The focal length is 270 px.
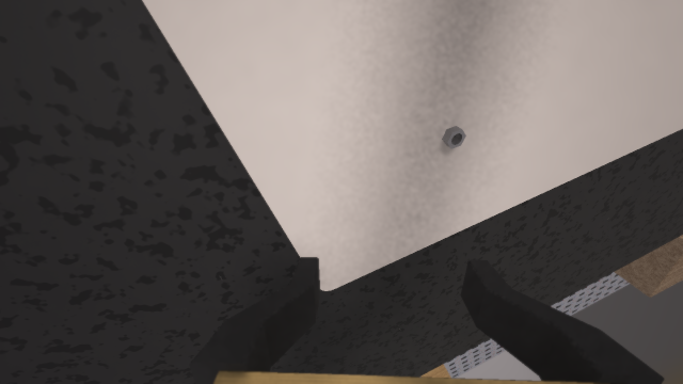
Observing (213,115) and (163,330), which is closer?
(213,115)

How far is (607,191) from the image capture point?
0.309m

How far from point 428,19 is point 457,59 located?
0.102 ft

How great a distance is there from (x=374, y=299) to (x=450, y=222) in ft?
0.374

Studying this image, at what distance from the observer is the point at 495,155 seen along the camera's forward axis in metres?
0.216

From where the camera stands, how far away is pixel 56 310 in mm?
175

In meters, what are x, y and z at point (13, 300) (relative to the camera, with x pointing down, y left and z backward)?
(0.065, 0.197, -0.162)

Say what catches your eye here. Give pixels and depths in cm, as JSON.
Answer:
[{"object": "nut", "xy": [457, 138], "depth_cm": 19.1}]

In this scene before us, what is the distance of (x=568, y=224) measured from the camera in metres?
0.324

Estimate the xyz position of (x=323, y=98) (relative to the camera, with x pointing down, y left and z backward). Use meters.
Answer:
(-0.052, 0.010, -0.149)

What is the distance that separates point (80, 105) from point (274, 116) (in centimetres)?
8.4

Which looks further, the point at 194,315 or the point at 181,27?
the point at 194,315

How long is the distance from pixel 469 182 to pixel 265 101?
17.3cm

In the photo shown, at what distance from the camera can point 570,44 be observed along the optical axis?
0.179 meters

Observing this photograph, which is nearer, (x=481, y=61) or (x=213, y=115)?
(x=213, y=115)

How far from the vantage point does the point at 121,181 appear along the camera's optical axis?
143mm

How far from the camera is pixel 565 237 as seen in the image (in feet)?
1.117

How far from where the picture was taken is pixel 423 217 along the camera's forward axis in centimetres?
23.1
